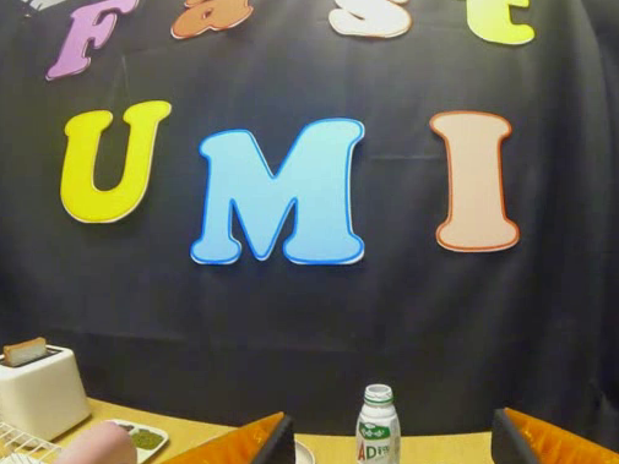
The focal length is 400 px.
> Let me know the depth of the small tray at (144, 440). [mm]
589 mm
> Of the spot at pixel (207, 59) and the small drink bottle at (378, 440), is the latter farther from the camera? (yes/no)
no
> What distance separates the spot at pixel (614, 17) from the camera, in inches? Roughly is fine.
22 in
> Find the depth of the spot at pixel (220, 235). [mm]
762 mm
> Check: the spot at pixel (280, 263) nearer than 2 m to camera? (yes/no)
yes
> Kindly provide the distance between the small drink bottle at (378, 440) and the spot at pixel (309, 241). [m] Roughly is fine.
0.40 m
